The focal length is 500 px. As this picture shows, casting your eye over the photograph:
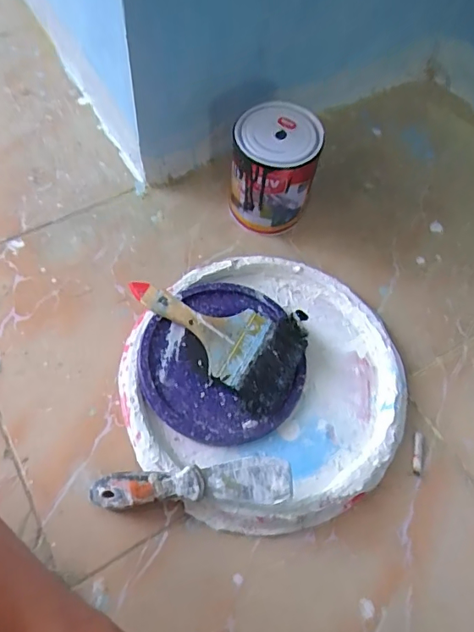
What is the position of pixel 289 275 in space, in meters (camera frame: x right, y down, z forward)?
(0.066, -0.050, 0.626)

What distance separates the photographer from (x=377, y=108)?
2.611ft

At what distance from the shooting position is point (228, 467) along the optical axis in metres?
0.476

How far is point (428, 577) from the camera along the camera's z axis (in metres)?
0.491

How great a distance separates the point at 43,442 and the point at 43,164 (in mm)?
386

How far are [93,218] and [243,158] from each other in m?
0.226

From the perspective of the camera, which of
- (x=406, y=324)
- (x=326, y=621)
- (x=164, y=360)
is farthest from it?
(x=406, y=324)

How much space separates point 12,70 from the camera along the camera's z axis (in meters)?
0.815

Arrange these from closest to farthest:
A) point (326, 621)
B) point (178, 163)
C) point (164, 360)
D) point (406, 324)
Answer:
point (326, 621)
point (164, 360)
point (406, 324)
point (178, 163)

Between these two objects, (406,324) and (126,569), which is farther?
(406,324)

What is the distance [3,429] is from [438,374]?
0.493 m

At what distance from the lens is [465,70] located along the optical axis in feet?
2.584

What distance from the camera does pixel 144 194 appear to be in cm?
69.0

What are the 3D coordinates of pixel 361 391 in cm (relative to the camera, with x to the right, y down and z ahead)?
(14.1, 8.6, 56.8)

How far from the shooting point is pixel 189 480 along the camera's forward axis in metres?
0.473

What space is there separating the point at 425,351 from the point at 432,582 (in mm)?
249

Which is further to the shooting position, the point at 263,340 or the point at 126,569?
the point at 263,340

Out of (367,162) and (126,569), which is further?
(367,162)

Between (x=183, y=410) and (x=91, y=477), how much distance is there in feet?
0.374

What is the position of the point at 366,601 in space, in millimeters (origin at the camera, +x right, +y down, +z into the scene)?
(124, 271, 474)

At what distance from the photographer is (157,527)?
1.627 feet

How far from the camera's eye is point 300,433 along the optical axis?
54.2 centimetres

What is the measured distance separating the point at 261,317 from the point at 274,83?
0.353 metres
